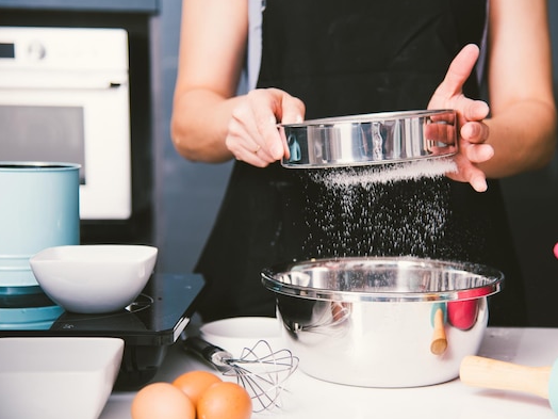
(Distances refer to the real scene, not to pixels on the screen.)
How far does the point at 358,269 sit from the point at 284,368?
20 centimetres

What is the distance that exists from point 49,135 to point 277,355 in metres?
1.46

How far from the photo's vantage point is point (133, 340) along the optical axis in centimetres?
79

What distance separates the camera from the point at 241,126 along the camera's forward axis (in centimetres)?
106

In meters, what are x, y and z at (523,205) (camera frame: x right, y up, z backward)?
(0.76, 0.01, -2.32)

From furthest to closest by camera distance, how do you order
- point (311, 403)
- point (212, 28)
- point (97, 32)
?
point (97, 32) > point (212, 28) > point (311, 403)

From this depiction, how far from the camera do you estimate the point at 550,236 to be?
230cm

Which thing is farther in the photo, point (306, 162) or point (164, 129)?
point (164, 129)

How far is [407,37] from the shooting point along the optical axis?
1459 mm

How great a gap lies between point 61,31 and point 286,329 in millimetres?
1568

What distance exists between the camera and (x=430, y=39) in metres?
1.46

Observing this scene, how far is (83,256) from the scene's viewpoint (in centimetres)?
92

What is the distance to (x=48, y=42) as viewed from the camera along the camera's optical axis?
2.14 meters

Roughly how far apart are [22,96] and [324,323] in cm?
161

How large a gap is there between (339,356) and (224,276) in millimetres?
733

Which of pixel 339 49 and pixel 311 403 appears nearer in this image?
pixel 311 403

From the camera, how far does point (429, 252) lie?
146cm

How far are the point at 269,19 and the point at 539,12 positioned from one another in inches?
20.3

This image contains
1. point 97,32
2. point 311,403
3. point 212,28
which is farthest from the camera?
point 97,32

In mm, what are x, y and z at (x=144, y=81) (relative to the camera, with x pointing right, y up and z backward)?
(-401, 381, -2227)

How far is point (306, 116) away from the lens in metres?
1.50

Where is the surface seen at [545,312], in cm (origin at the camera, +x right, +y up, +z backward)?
(82, -32, -227)
